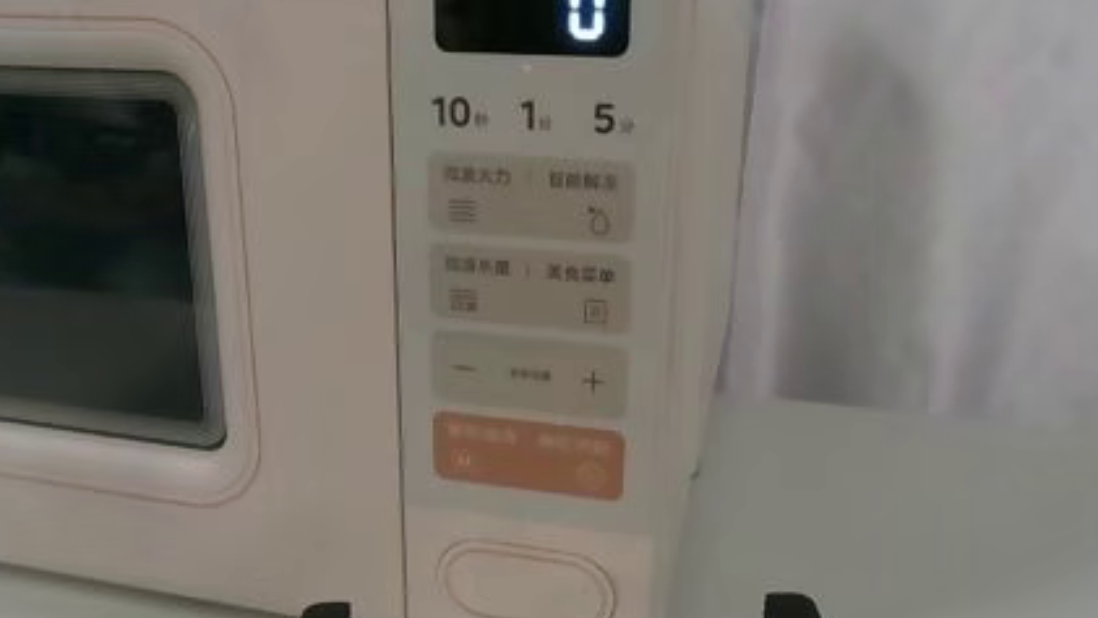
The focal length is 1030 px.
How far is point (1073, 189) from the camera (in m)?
0.578
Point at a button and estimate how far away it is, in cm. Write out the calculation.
Location: (496, 580)
Edges: (442, 572), (614, 600)
Span in pixels = √((614 - 442)² + (600 - 572)²) = 174 px
Actual span ≈ 5.7 cm
Depth = focal length · actual span / span in pixels = 1030 · 5.7 / 174 = 33.7 cm
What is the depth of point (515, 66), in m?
0.279
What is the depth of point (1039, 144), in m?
0.576
